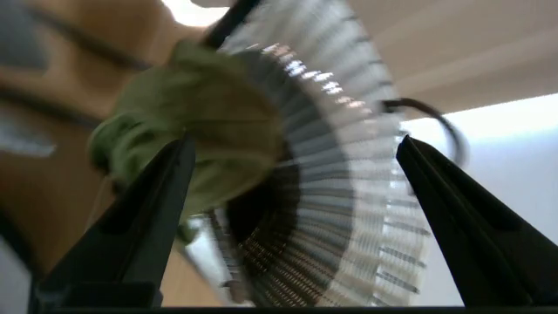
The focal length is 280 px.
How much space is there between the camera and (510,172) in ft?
2.28

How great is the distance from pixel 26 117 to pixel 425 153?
26.35 inches

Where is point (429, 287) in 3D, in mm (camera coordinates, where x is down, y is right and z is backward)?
(369, 434, -803)

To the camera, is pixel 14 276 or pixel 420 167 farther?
pixel 14 276

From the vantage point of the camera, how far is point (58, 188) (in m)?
0.55

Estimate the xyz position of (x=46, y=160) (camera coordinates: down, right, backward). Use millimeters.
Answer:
(4, -450, -541)

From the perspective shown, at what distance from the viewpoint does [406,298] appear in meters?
0.43

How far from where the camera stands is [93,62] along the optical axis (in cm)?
57.8

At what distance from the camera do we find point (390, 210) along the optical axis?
19.42 inches

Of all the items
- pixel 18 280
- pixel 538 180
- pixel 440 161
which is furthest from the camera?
pixel 538 180

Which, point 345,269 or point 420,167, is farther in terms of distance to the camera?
point 345,269

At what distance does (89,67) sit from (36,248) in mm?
370

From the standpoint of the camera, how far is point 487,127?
75.4cm

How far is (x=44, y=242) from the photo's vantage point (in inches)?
21.45

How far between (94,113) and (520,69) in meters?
0.94

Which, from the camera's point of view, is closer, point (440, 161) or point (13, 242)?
point (440, 161)

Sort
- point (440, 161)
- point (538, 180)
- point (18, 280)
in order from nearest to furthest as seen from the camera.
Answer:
point (440, 161), point (18, 280), point (538, 180)

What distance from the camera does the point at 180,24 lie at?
64.8 cm

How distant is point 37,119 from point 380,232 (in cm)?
67.5

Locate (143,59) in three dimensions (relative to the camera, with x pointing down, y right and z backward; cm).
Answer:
(-22.4, -30.4, -63.3)

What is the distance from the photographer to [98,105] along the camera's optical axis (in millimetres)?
587

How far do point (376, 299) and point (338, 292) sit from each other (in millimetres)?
76

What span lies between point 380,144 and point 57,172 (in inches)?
24.39
